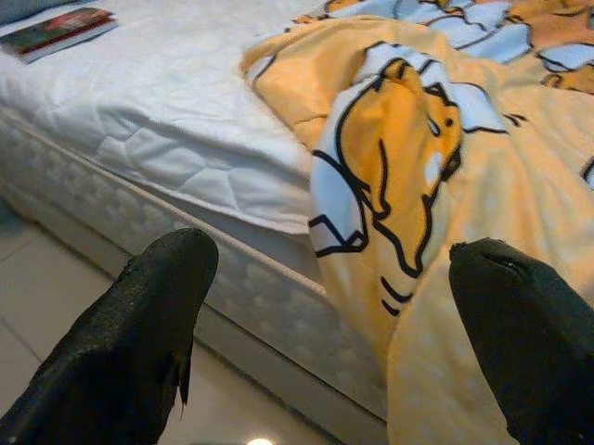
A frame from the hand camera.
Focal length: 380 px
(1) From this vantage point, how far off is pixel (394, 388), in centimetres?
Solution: 28.0 centimetres from the camera.
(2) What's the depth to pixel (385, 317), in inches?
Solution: Its depth is about 10.8 inches.
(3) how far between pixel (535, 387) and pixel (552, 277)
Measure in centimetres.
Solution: It's about 2.1 centimetres.
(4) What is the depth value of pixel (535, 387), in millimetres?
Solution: About 67 millimetres.
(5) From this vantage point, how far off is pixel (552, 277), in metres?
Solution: 0.073 metres, roughly.
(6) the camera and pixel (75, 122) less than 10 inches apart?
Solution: no
